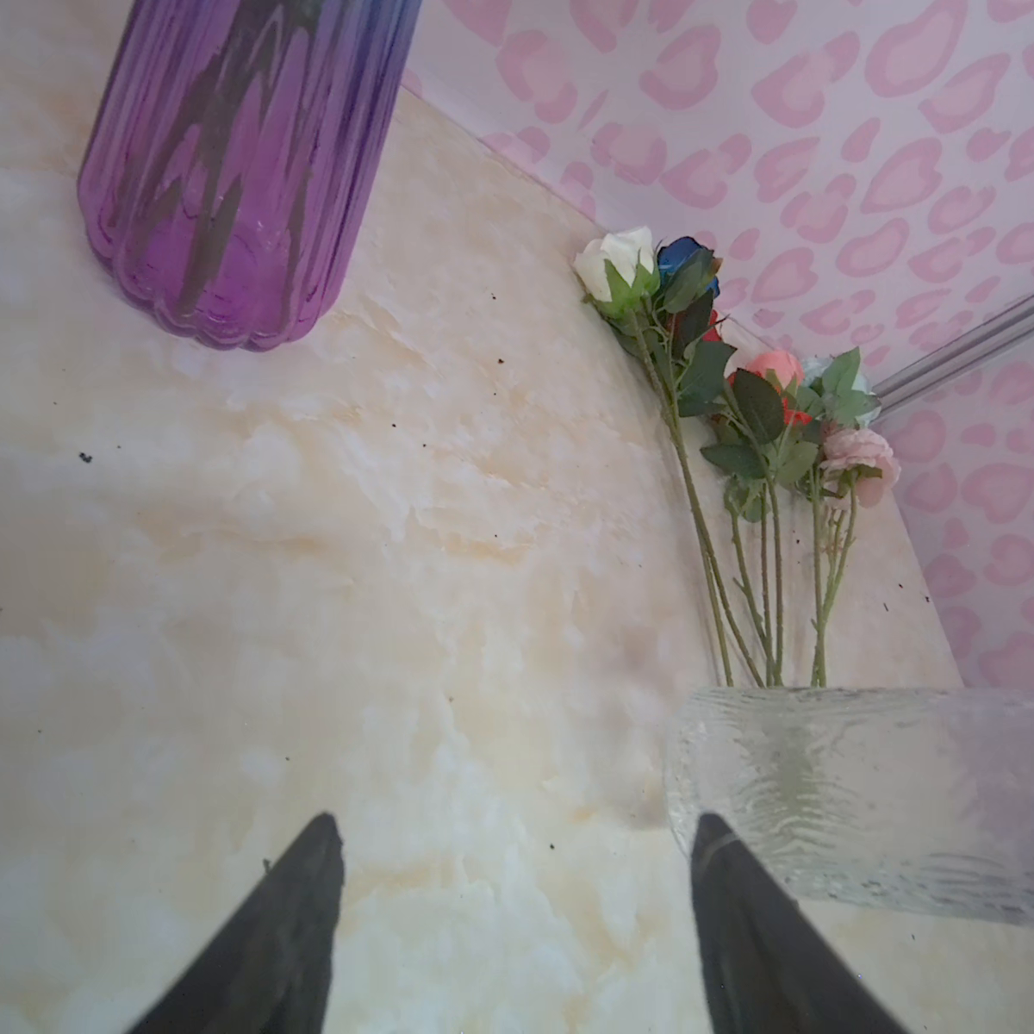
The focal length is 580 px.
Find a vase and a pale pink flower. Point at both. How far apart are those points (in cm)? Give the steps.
Vase: at (250, 98), depth ≈ 18.9 cm
Pale pink flower: at (853, 446), depth ≈ 56.1 cm
Gap in the image plane ≈ 42.2 cm
Depth gap = 56.1 - 18.9 = 37.2 cm
Straight-line distance = √(gap in the image plane² + depth gap²) = √(42.2² + 37.2²) = 56.3 cm
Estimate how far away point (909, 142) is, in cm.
54.1
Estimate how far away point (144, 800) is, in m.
0.189
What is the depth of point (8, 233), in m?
0.231
